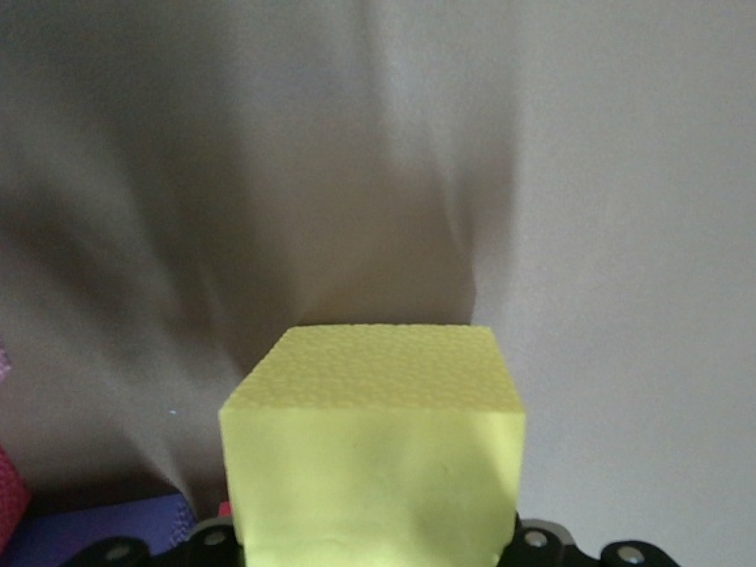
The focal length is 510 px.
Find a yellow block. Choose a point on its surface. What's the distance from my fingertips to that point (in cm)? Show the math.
Where the fingertips would meet: pixel (388, 509), depth ≈ 16.4 cm
Yellow block: pixel (373, 437), depth ≈ 10.1 cm
Ahead = object depth - fingertip depth = 10.1 - 16.4 = -6.3 cm
Right of the fingertips ≈ 0.1 cm
Down from the fingertips ≈ -3.8 cm
Straight-line distance = sqrt(ahead^2 + right^2 + down^2) = sqrt((-6.3)^2 + 0.1^2 + (-3.8)^2) = 7.4 cm
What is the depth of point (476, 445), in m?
0.10
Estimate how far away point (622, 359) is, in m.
0.19
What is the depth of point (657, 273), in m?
0.17
